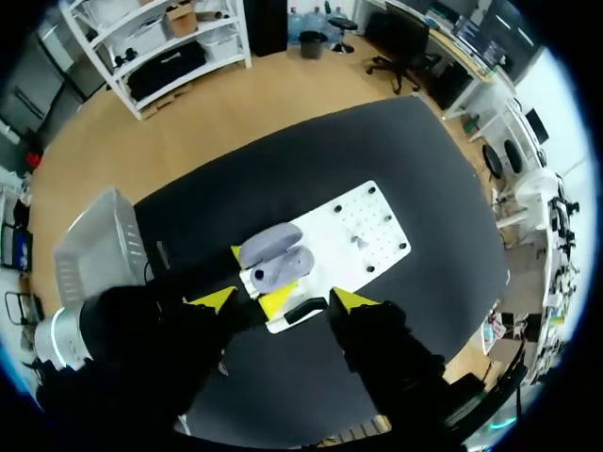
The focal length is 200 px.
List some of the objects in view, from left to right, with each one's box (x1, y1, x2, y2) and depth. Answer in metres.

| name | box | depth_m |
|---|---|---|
| white metal shelf | [136, 54, 245, 110] | 1.246 |
| white perforated board | [240, 181, 412, 333] | 0.333 |

